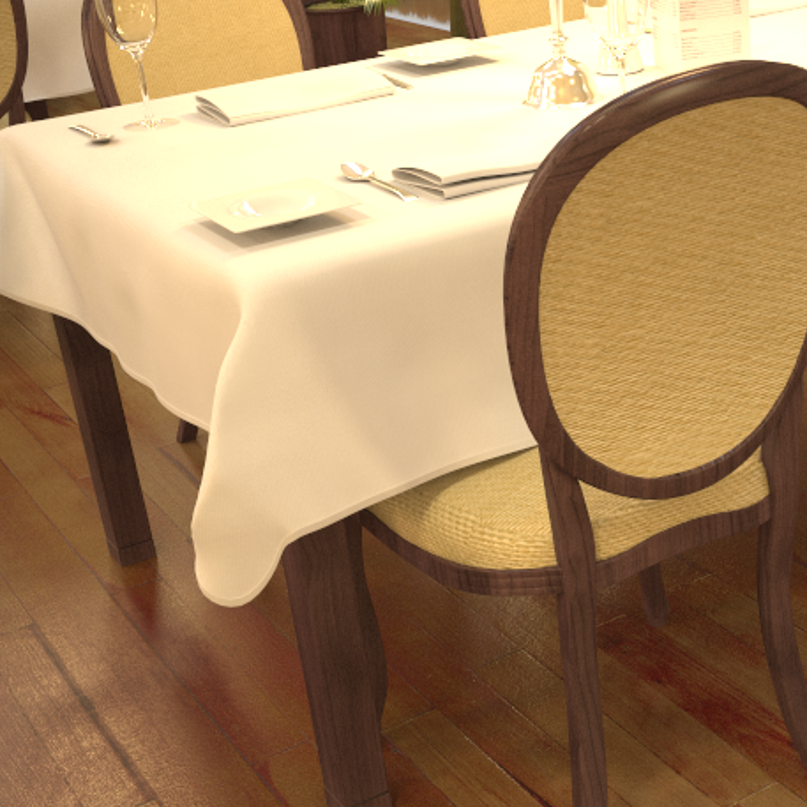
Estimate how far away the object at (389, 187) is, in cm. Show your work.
Edge pixels: (341, 168), (416, 196)
Physical size ≈ 10.0 cm
Apparent size = √((416 − 341)² + (196 − 168)²) = 80 px
Focal length ≈ 1570 px
Distance = focal length × physical size / apparent size = 1570 × 10.0 / 80 = 196.2 cm
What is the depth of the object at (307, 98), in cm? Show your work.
Edge pixels: (202, 112), (383, 75)
Physical size ≈ 28.6 cm
Apparent size = √((383 − 202)² + (112 − 75)²) = 185 px
Distance = focal length × physical size / apparent size = 1570 × 28.6 / 185 = 242.7 cm
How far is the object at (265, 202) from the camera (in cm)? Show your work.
Edge pixels: (195, 208), (356, 201)
Physical size ≈ 18.9 cm
Apparent size = √((356 − 195)² + (208 − 201)²) = 161 px
Distance = focal length × physical size / apparent size = 1570 × 18.9 / 161 = 184.3 cm
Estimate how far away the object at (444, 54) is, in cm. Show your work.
Edge pixels: (380, 58), (480, 48)
Physical size ≈ 16.9 cm
Apparent size = √((480 − 380)² + (58 − 48)²) = 100 px
Distance = focal length × physical size / apparent size = 1570 × 16.9 / 100 = 265.3 cm
